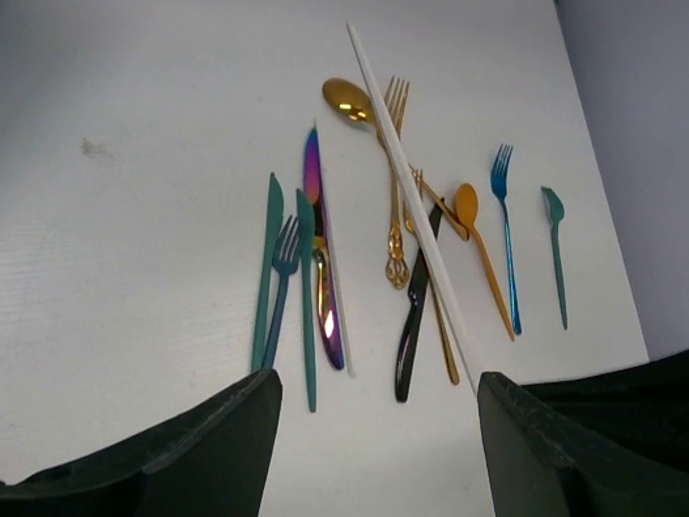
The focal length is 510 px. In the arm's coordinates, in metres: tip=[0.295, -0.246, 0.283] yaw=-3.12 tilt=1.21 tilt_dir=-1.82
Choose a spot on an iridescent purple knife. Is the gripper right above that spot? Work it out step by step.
Iridescent purple knife: pixel (320, 249)
Going straight down, the gripper lands at: (171, 417)
Gap right in the image ≈ 0.103 m
Gap up in the image ≈ 0.145 m
Image right, in the arm's axes = (cos(yaw), sin(yaw)) = (cos(-3.12), sin(-3.12)) = (-1.000, -0.022)
Image up, in the arm's axes = (-sin(yaw), cos(yaw)) = (0.022, -1.000)
Move = gap right × image right + gap up × image up = 0.103 × (-1.000, -0.022) + 0.145 × (0.022, -1.000) = (-0.100, -0.147) m
Goal = tip + move = (0.295, -0.246) + (-0.100, -0.147) = (0.195, -0.393) m
Length of the move = √((-0.100)² + (-0.147)²) = 0.178 m
Lined up (within 0.02 m)? 0.178 ≥ 0.02, so no
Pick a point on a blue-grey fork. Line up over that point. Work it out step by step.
Blue-grey fork: pixel (283, 283)
Going straight down, the gripper lands at: (171, 417)
Gap right in the image ≈ 0.071 m
Gap up in the image ≈ 0.108 m
Image right, in the arm's axes = (cos(yaw), sin(yaw)) = (cos(-3.12), sin(-3.12)) = (-1.000, -0.022)
Image up, in the arm's axes = (-sin(yaw), cos(yaw)) = (0.022, -1.000)
Move = gap right × image right + gap up × image up = 0.071 × (-1.000, -0.022) + 0.108 × (0.022, -1.000) = (-0.069, -0.110) m
Goal = tip + move = (0.295, -0.246) + (-0.069, -0.110) = (0.226, -0.356) m
Length of the move = √((-0.069)² + (-0.110)²) = 0.130 m
Lined up before the move (within 0.02 m)? 0.130 ≥ 0.02, so no
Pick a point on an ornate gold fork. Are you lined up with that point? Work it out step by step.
Ornate gold fork: pixel (394, 210)
Going straight down, the gripper lands at: (171, 417)
Gap right in the image ≈ 0.177 m
Gap up in the image ≈ 0.202 m
Image right, in the arm's axes = (cos(yaw), sin(yaw)) = (cos(-3.12), sin(-3.12)) = (-1.000, -0.022)
Image up, in the arm's axes = (-sin(yaw), cos(yaw)) = (0.022, -1.000)
Move = gap right × image right + gap up × image up = 0.177 × (-1.000, -0.022) + 0.202 × (0.022, -1.000) = (-0.173, -0.206) m
Goal = tip + move = (0.295, -0.246) + (-0.173, -0.206) = (0.122, -0.452) m
Length of the move = √((-0.173)² + (-0.206)²) = 0.269 m
Lined up (within 0.02 m)? 0.269 ≥ 0.02, so no
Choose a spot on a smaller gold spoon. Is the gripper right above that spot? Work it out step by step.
Smaller gold spoon: pixel (480, 249)
Going straight down, the gripper lands at: (171, 417)
Gap right in the image ≈ 0.288 m
Gap up in the image ≈ 0.188 m
Image right, in the arm's axes = (cos(yaw), sin(yaw)) = (cos(-3.12), sin(-3.12)) = (-1.000, -0.022)
Image up, in the arm's axes = (-sin(yaw), cos(yaw)) = (0.022, -1.000)
Move = gap right × image right + gap up × image up = 0.288 × (-1.000, -0.022) + 0.188 × (0.022, -1.000) = (-0.284, -0.194) m
Goal = tip + move = (0.295, -0.246) + (-0.284, -0.194) = (0.011, -0.440) m
Length of the move = √((-0.284)² + (-0.194)²) = 0.344 m
Lined up (within 0.02 m)? 0.344 ≥ 0.02, so no
